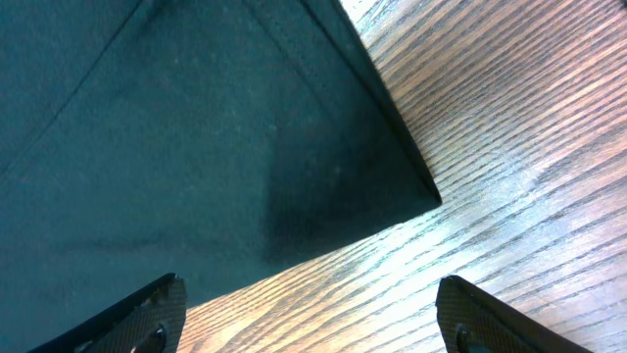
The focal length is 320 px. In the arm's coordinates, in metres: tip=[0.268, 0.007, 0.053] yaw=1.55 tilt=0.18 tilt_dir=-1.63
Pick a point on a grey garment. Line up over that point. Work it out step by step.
Grey garment: at (222, 158)
Where the gripper would land: (335, 195)
Gap right in the image ~ -0.055 m
Gap up in the image ~ 0.015 m
Image right, in the arm's axes = (cos(yaw), sin(yaw)) = (cos(1.55), sin(1.55)) = (0.021, 1.000)
Image up, in the arm's axes = (-sin(yaw), cos(yaw)) = (-1.000, 0.021)
Move = gap right * image right + gap up * image up = -0.055 * (0.021, 1.000) + 0.015 * (-1.000, 0.021) = (-0.016, -0.055) m
Goal = tip + move = (0.268, 0.007) + (-0.016, -0.055) = (0.252, -0.048) m
Length of the move = sqrt((-0.016)**2 + (-0.055)**2) = 0.057 m
Already lined up (within 0.02 m)? 0.057 >= 0.02, so no
